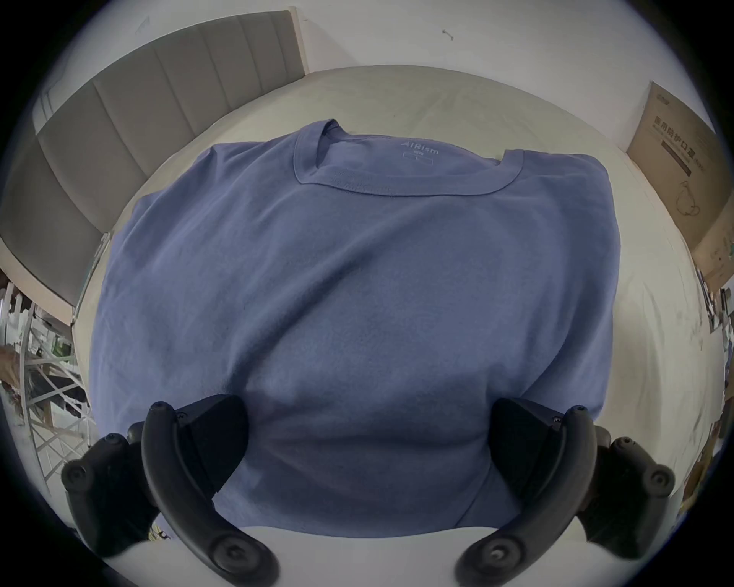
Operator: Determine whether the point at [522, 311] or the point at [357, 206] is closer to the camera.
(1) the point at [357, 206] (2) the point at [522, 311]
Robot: 2
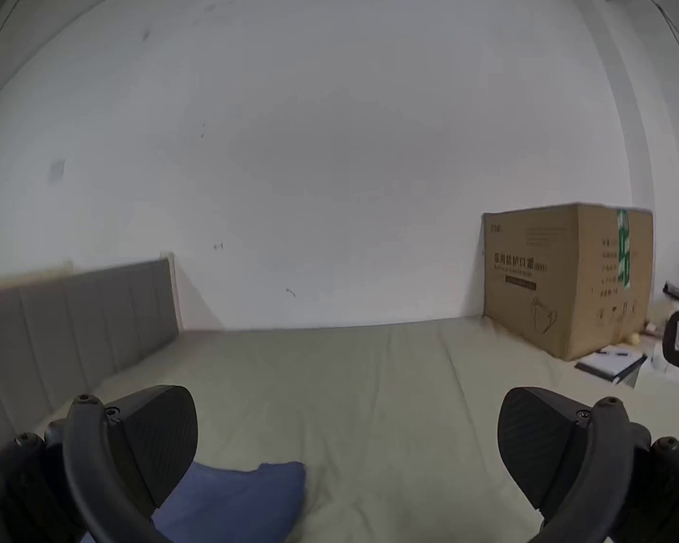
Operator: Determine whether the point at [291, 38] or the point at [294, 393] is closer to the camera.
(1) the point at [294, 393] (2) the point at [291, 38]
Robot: 1
